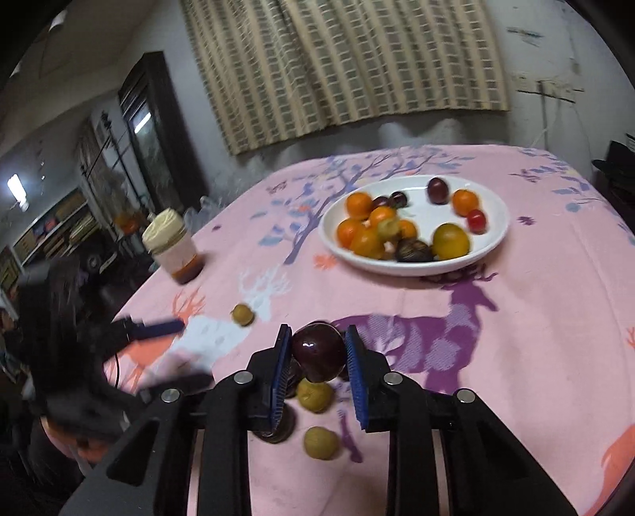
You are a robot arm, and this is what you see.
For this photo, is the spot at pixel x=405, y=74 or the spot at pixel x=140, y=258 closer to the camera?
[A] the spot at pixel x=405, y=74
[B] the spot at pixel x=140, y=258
A
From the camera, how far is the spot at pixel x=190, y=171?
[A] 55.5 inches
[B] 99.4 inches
A
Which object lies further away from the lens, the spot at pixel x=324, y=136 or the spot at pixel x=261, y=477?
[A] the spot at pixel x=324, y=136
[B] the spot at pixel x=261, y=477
A
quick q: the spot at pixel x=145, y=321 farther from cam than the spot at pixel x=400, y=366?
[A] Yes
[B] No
A
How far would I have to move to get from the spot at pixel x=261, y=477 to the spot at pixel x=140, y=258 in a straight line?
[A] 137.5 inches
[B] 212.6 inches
A
